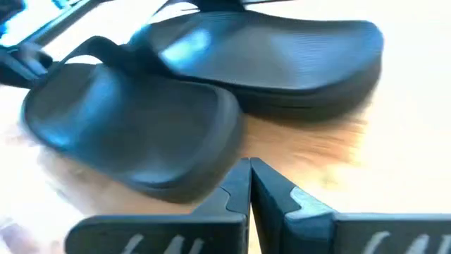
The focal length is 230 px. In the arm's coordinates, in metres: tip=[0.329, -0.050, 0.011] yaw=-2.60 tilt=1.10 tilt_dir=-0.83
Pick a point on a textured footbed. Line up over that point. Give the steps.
Textured footbed: at (149, 128)
Going straight down, the gripper lands at: (265, 189)
Gap right in the image: about -0.074 m
Gap up in the image: about 0.050 m
Image right, in the arm's axes = (cos(yaw), sin(yaw)) = (cos(-2.60), sin(-2.60)) = (-0.857, -0.516)
Image up, in the arm's axes = (-sin(yaw), cos(yaw)) = (0.516, -0.857)
Move = gap right * image right + gap up * image up = -0.074 * (-0.857, -0.516) + 0.050 * (0.516, -0.857) = (0.089, -0.005) m
New position = tip + move = (0.329, -0.050) + (0.089, -0.005) = (0.418, -0.055) m
Distance to move = sqrt(0.089^2 + (-0.005)^2) = 0.089 m
Lined up before the move (within 0.02 m)? 0.089 >= 0.02, so no
